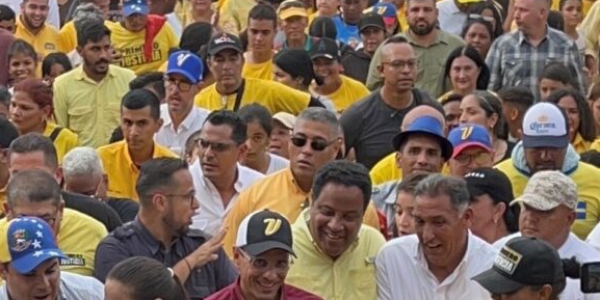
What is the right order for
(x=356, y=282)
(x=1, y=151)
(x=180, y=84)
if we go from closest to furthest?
(x=356, y=282)
(x=1, y=151)
(x=180, y=84)

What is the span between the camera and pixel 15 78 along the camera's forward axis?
1536 cm

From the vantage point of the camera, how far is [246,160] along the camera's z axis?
470 inches

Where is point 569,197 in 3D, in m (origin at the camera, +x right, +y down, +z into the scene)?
(1.28, 0.23, 9.56)

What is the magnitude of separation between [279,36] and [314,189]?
27.7 feet

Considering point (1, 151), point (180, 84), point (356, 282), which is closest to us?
point (356, 282)

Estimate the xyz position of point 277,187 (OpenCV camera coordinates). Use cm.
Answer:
(-12, 19, 1040)

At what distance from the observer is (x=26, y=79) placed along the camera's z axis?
13.6m

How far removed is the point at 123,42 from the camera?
1698cm

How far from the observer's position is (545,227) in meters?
9.49

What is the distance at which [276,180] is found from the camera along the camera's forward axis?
1047cm

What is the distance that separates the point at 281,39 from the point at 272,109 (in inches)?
157

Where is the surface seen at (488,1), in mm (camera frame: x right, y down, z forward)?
(1744, -1378, 18648)

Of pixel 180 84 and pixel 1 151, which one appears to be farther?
pixel 180 84

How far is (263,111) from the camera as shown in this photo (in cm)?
1221

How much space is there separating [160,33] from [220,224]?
6.32 meters

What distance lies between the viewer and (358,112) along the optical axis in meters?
13.0

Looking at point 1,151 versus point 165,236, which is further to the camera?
point 1,151

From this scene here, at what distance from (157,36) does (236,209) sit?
6.83 meters

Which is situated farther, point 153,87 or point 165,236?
point 153,87

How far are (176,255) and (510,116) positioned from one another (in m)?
4.65

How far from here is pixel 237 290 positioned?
8.66 meters

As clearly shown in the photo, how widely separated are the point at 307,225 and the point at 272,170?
2681mm
